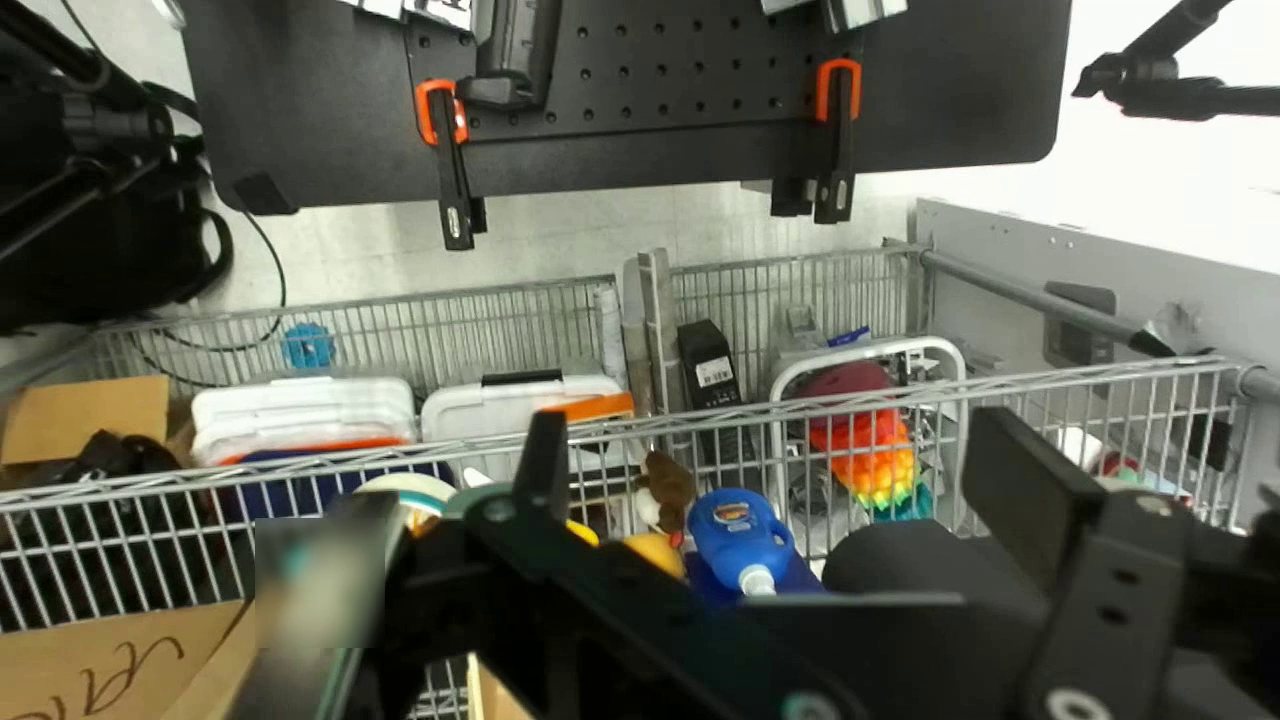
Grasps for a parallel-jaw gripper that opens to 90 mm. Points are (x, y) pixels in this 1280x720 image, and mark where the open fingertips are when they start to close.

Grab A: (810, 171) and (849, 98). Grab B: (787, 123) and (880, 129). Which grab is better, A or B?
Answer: B

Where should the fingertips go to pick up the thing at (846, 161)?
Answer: [[792, 152], [871, 149]]

